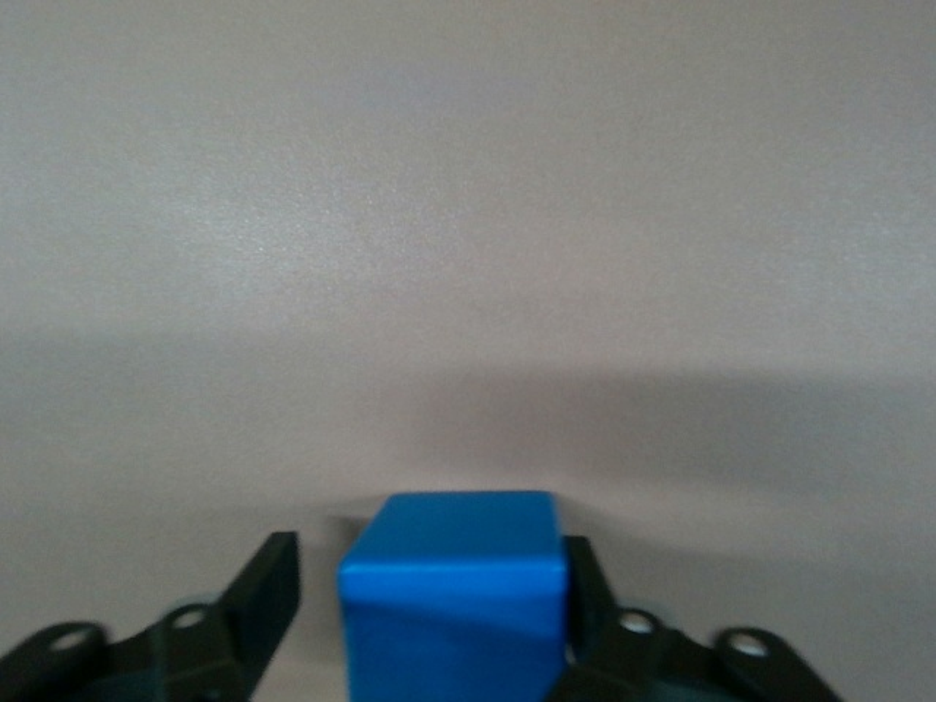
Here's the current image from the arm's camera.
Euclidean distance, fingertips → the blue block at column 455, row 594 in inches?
Approximately 1.7 inches.
